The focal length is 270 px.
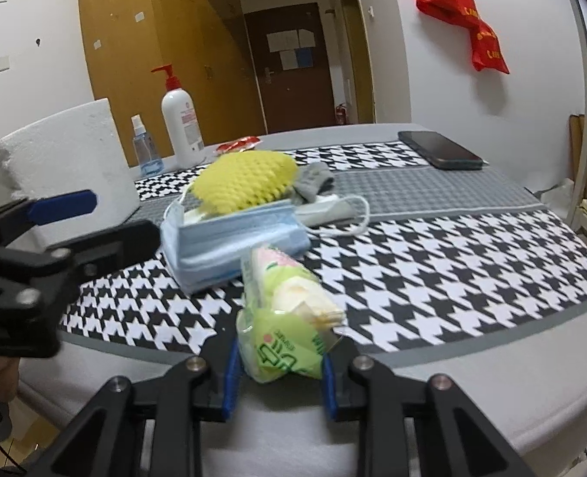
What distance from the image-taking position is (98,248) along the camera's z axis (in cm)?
8.0

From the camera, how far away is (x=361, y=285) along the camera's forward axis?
6.01 inches

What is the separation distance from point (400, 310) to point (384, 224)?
8.8 centimetres

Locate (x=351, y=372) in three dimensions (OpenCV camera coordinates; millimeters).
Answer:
(18, 41, 73)

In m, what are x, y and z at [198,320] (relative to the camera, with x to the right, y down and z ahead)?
(-0.056, 0.049, 0.145)

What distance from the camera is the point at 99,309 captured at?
16.0 cm

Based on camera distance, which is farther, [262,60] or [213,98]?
[262,60]

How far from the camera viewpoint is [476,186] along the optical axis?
238 millimetres

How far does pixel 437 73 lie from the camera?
3.257 feet

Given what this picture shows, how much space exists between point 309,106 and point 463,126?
9.265 ft

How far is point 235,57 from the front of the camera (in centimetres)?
243.3

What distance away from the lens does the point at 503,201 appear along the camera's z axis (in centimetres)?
20.5

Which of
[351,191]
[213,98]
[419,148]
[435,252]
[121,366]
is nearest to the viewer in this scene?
[121,366]

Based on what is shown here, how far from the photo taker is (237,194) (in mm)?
187

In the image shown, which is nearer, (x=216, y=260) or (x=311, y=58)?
(x=216, y=260)

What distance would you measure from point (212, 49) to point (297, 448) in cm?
254.9

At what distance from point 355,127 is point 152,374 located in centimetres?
53.4

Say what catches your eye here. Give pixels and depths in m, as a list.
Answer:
- green tissue pack [289,327]: 0.083 m
- bench [473,262]: 0.149 m
